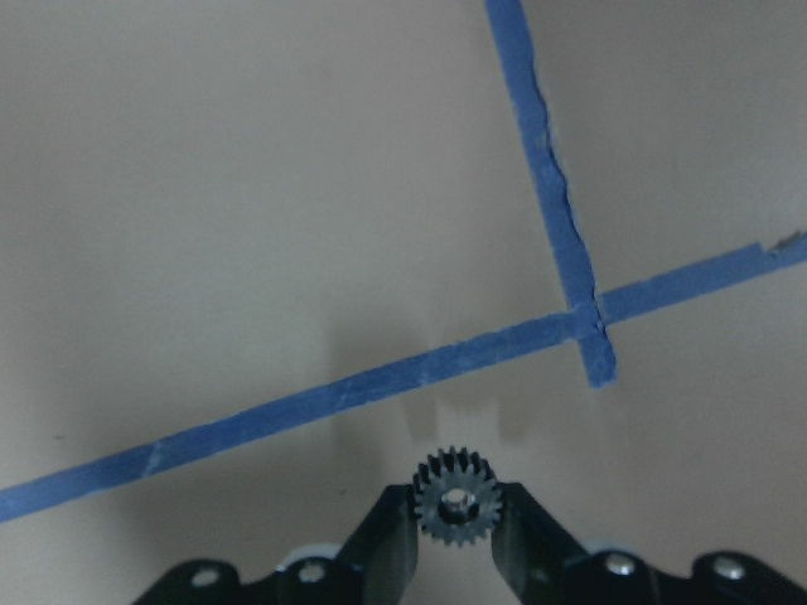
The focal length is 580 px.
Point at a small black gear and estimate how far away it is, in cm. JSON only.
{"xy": [458, 494], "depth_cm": 14.4}
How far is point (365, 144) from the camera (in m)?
0.17
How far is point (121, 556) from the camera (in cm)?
18.7
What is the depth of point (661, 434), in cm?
18.4
